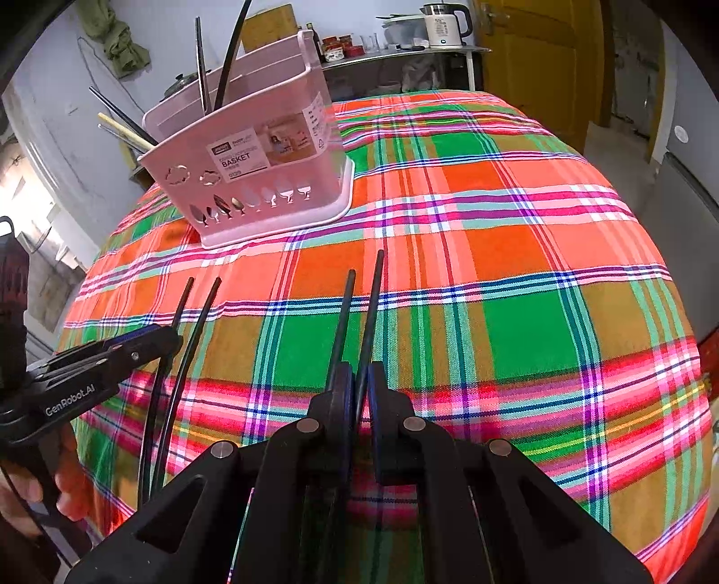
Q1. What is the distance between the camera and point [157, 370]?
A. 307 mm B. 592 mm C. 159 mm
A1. C

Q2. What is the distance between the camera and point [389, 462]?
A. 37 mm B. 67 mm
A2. B

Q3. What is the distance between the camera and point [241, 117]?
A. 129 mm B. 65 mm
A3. A

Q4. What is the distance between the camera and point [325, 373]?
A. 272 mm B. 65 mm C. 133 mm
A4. C

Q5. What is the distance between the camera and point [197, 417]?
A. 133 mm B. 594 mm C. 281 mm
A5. A

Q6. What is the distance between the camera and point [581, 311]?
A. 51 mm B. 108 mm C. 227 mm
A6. B

